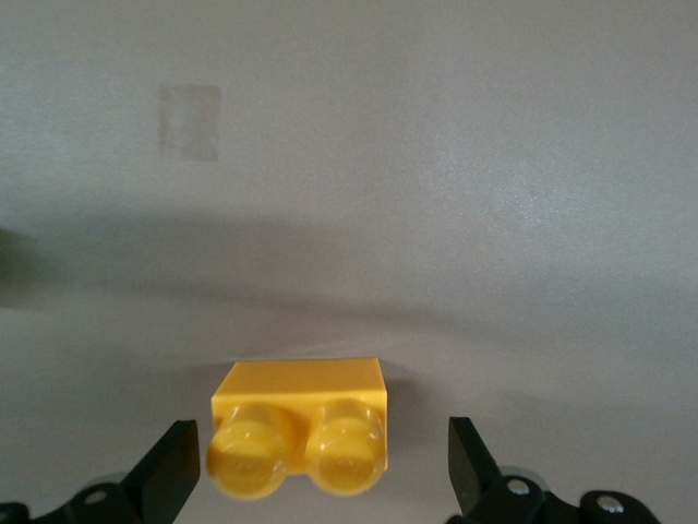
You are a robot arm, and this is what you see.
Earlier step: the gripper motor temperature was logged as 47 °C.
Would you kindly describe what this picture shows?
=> A yellow toy brick with two studs rests on a plain greyish surface between the two black fingers of a gripper.
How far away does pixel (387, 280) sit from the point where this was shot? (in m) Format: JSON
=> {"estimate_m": 0.181}
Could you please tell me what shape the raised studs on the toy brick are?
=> The studs are round, like short cylinders.
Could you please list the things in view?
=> Yellow toy brick, black gripper fingers, pale surface
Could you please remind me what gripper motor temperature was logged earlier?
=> 47 °C
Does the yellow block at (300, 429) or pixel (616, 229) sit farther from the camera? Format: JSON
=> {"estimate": "pixel (616, 229)"}
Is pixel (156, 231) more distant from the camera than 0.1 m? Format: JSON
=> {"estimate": true}
